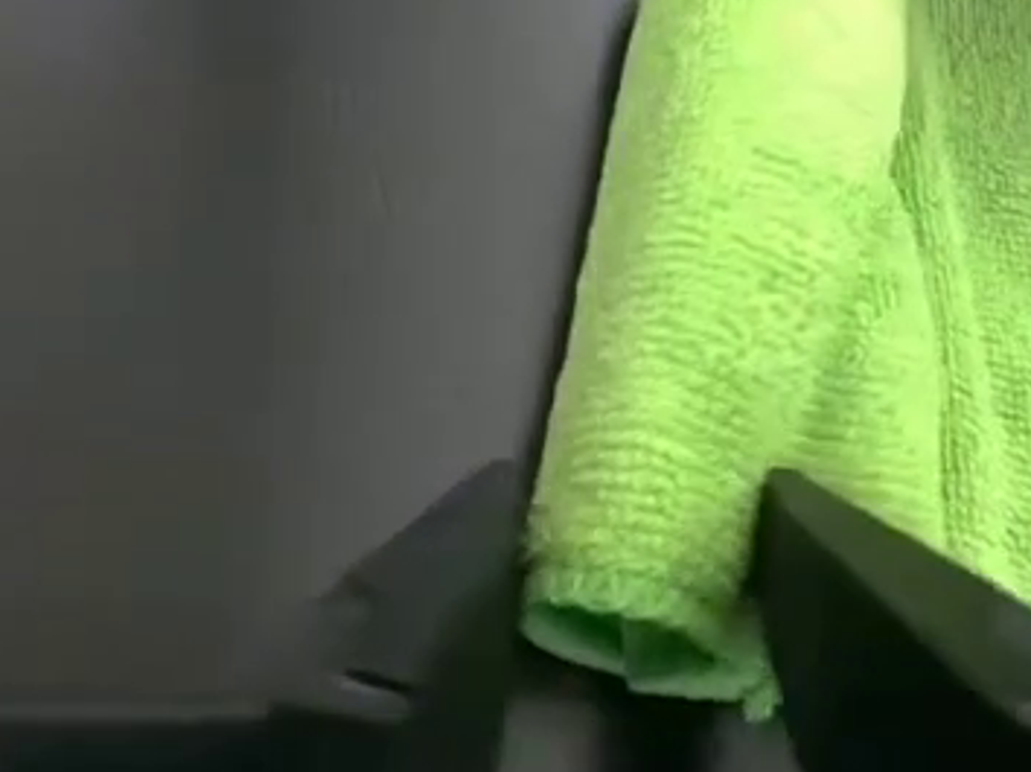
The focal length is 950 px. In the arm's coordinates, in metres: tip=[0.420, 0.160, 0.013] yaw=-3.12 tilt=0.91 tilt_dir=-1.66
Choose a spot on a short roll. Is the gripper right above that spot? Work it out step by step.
Short roll: at (712, 301)
Spot straight below the gripper: (645, 493)
Error right in the image ≈ 0.006 m
Error up in the image ≈ 0.020 m
Image right, in the arm's axes = (cos(yaw), sin(yaw)) = (cos(-3.12), sin(-3.12)) = (-1.000, -0.022)
Image up, in the arm's axes = (-sin(yaw), cos(yaw)) = (0.022, -1.000)
Move = error right · image right + error up · image up = 0.006 · (-1.000, -0.022) + 0.020 · (0.022, -1.000) = (-0.006, -0.020) m
Target = tip + move = (0.420, 0.160) + (-0.006, -0.020) = (0.414, 0.140) m
Distance to move = √((-0.006)² + (-0.020)²) = 0.021 m
Lined up (within 0.02 m)? 0.021 ≥ 0.02, so no
